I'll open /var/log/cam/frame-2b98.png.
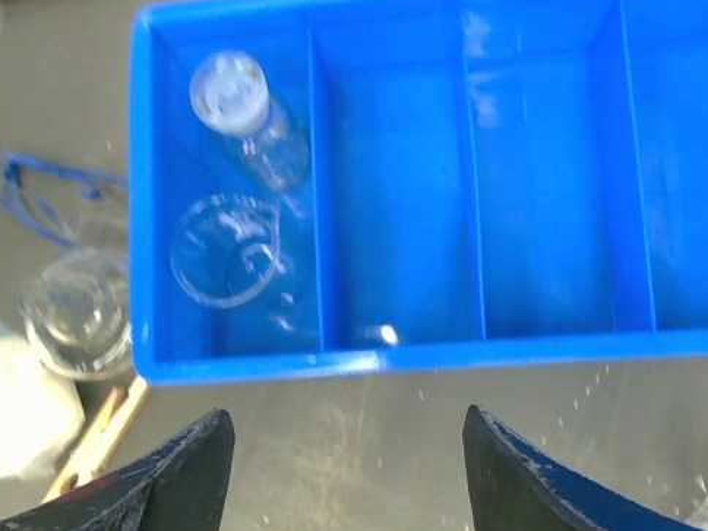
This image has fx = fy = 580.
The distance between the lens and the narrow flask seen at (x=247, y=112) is 280mm.
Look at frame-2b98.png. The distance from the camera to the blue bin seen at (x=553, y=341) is 259mm.
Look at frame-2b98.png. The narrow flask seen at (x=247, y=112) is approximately 34mm in width.
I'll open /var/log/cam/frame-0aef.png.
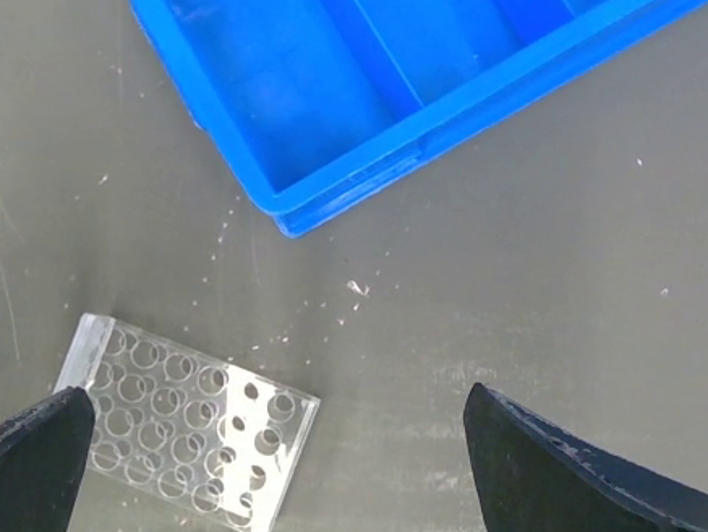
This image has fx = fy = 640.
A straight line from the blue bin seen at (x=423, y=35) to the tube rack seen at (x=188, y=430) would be 261mm long.
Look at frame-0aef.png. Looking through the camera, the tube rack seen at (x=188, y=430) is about 359mm away.
